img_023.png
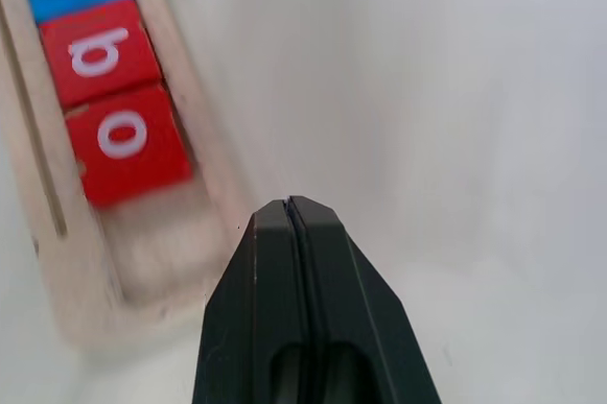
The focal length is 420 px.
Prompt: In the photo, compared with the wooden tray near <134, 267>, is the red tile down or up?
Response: up

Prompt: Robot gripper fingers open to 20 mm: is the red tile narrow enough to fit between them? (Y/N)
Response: N

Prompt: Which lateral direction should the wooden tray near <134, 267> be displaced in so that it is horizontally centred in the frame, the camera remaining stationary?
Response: right

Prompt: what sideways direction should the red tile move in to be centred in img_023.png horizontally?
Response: right

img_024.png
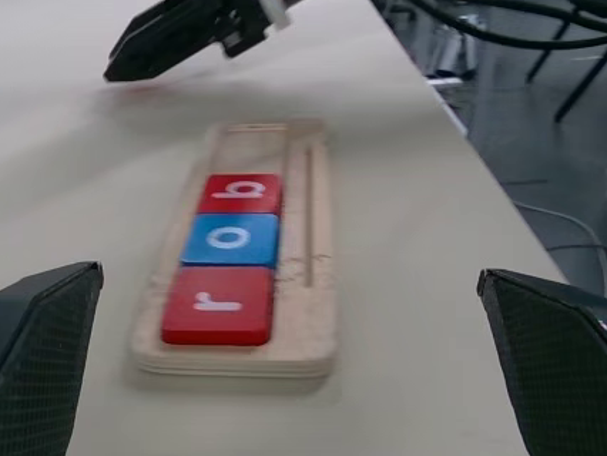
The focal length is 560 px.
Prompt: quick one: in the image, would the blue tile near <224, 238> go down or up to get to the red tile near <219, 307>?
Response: down

